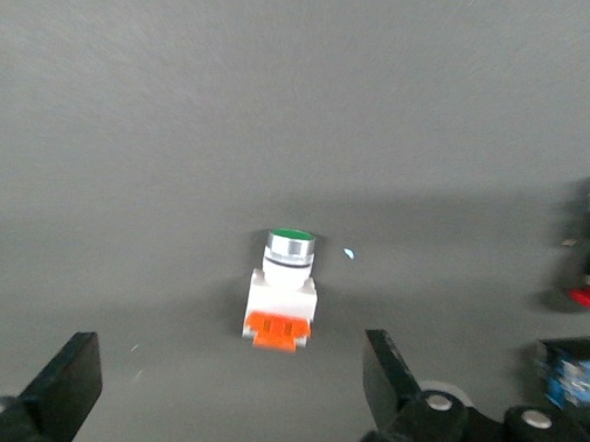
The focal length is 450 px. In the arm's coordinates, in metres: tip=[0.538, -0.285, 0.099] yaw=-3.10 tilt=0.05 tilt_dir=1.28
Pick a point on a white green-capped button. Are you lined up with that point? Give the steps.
White green-capped button: at (282, 290)
Spot straight below the gripper: (246, 273)
Error right in the image ~ 0.020 m
Error up in the image ~ -0.004 m
Image right, in the arm's axes = (cos(yaw), sin(yaw)) = (cos(-3.10), sin(-3.10)) = (-0.999, -0.042)
Image up, in the arm's axes = (-sin(yaw), cos(yaw)) = (0.042, -0.999)
Move = error right * image right + error up * image up = 0.020 * (-0.999, -0.042) + (-0.004) * (0.042, -0.999) = (-0.020, 0.003) m
Target = tip + move = (0.538, -0.285) + (-0.020, 0.003) = (0.518, -0.282) m
Distance to move = sqrt((-0.020)**2 + 0.003**2) = 0.02022 m
Lined up (within 0.02 m)? 0.02022 >= 0.02, so no
